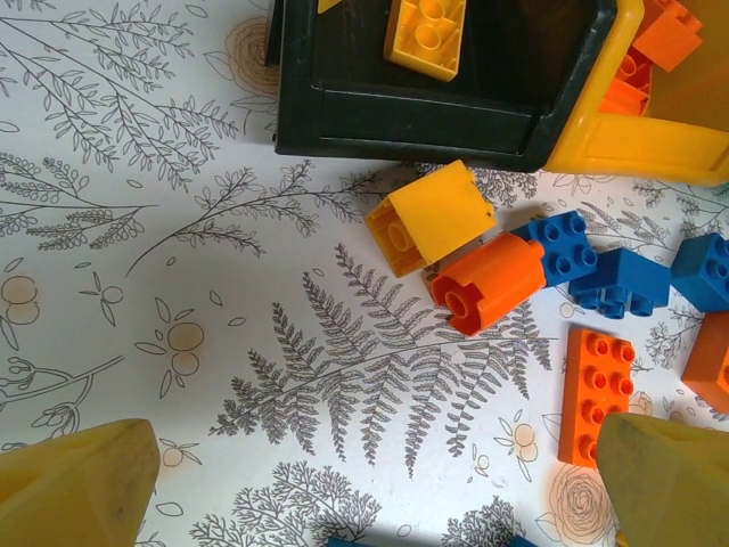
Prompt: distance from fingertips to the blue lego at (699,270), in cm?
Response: 23.1 centimeters

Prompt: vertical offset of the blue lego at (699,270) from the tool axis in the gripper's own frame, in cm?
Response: Down by 3.0 centimeters

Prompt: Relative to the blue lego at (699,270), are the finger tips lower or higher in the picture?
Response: Lower

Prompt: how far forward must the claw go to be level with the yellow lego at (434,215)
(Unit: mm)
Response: 99 millimeters

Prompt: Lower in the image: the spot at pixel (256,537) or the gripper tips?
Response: The spot at pixel (256,537)

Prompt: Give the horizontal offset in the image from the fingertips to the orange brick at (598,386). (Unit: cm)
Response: Right by 10.7 centimeters

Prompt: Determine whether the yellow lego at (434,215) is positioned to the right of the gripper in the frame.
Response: Yes

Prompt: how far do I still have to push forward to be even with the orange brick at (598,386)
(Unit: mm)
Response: 96 millimeters

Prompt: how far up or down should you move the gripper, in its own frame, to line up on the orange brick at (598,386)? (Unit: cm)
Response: Down by 6.8 centimeters

